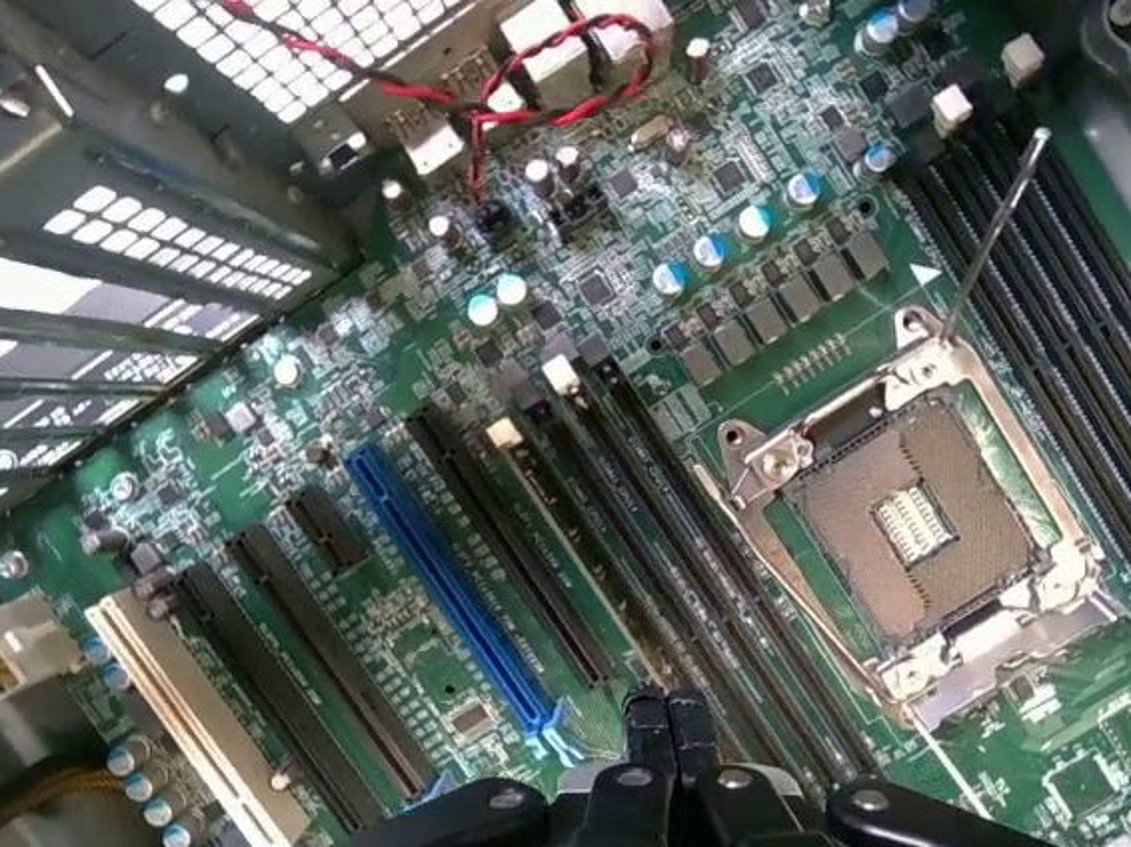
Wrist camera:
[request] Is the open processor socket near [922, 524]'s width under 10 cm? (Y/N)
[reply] Y
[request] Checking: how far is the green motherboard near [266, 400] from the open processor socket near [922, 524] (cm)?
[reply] 18.5 cm
